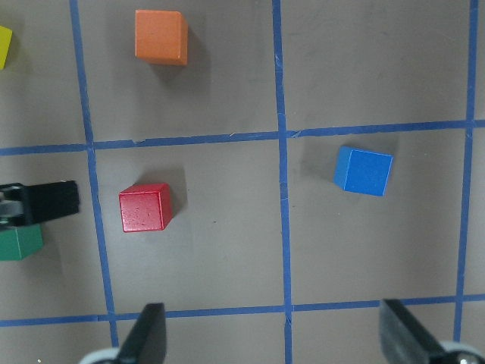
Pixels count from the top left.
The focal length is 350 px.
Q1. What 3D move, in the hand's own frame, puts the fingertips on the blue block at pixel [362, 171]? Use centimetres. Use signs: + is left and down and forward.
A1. [-12.1, -4.3, 24.6]

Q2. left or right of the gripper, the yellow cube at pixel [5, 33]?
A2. left

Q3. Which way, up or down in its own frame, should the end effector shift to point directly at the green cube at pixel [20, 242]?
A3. down

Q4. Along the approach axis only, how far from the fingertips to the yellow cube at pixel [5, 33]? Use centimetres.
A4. 26.8

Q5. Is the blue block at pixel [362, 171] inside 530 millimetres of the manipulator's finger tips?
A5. yep

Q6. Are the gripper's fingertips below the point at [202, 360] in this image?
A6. nope

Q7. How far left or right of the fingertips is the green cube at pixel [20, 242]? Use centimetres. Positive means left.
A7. 28.1

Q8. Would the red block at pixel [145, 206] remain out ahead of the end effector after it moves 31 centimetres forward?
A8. nope

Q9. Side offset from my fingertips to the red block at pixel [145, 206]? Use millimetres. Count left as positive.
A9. 126

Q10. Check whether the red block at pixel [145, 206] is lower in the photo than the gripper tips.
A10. nope

